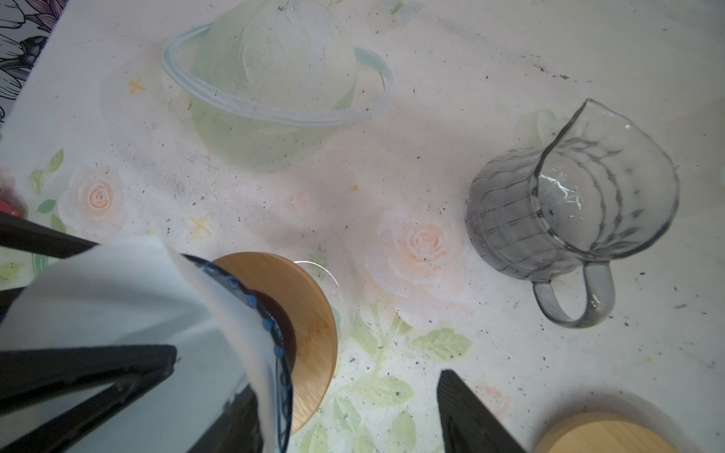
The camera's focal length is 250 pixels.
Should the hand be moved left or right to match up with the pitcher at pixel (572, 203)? right
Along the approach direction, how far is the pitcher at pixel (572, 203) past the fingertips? 16.2 cm
